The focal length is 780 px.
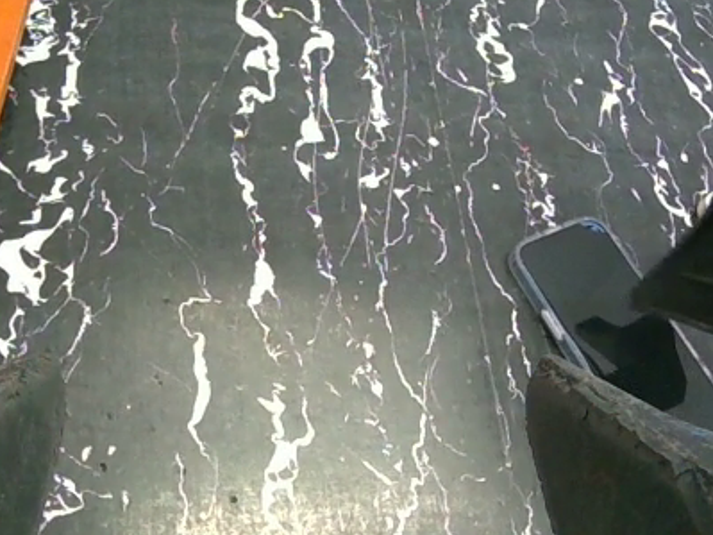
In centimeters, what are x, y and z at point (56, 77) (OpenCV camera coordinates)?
(-17.6, -11.1, 44.3)

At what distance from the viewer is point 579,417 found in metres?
0.124

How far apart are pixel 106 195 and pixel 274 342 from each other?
0.405ft

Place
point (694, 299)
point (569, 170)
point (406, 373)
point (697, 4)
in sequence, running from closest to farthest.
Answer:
point (694, 299)
point (406, 373)
point (569, 170)
point (697, 4)

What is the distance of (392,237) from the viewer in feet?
1.497

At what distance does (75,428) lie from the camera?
0.358 metres

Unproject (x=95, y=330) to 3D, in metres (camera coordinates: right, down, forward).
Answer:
(-0.132, 0.032, 0.382)

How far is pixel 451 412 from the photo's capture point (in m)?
0.415

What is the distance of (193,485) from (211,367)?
0.060m

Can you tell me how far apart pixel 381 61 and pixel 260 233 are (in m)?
0.162

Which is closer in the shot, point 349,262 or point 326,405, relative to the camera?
point 326,405

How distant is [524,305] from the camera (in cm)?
46.0

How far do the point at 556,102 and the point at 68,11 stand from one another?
0.328m

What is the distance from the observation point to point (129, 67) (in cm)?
46.1

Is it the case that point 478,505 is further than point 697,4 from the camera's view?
No

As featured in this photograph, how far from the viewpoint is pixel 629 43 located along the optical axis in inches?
23.43

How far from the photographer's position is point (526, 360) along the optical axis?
0.443 metres

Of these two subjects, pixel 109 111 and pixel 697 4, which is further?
pixel 697 4

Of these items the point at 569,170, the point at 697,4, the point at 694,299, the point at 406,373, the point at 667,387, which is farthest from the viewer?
the point at 697,4

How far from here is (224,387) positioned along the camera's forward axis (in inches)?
15.23

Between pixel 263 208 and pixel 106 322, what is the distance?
0.365 feet

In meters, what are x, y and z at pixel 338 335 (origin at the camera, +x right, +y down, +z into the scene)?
(-0.010, 0.037, 0.418)

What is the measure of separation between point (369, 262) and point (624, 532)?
341 mm
